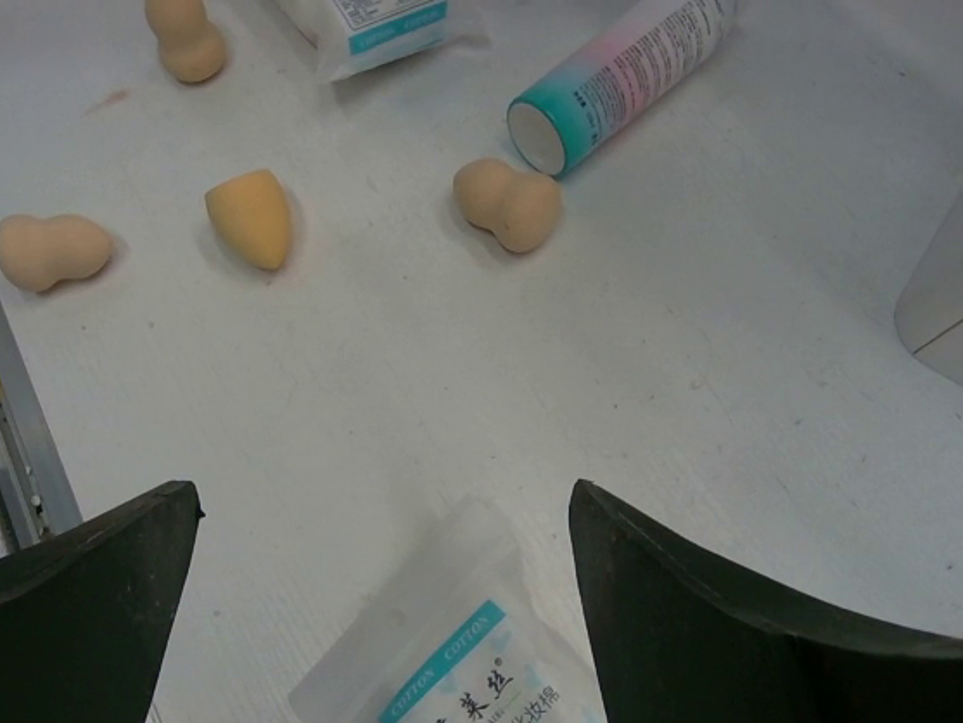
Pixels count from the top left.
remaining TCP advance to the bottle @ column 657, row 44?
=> 27.3 centimeters ahead.
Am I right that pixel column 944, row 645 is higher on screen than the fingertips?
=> No.
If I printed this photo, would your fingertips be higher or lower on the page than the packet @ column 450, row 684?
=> The fingertips are higher in the photo.
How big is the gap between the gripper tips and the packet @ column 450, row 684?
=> Close to 12.5 centimeters.
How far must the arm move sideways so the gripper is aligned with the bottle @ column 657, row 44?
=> 12.6 centimeters right.
